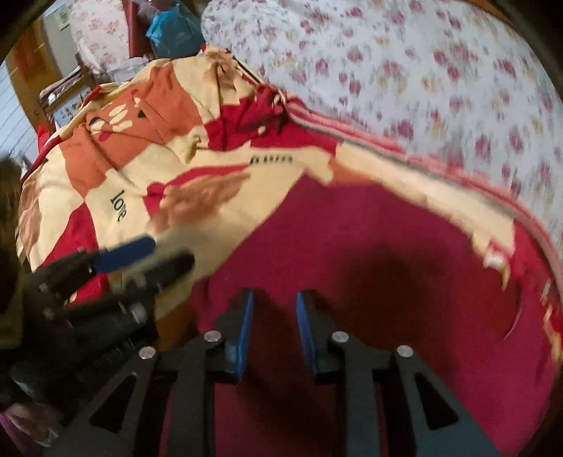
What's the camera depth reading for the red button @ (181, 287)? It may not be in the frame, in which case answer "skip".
skip
Give the pixel coordinates of the dark red garment. It may not be in the frame, in which case answer "skip".
(352, 246)
how about the point at (132, 251), is it farther than 0.4 m from the camera
no
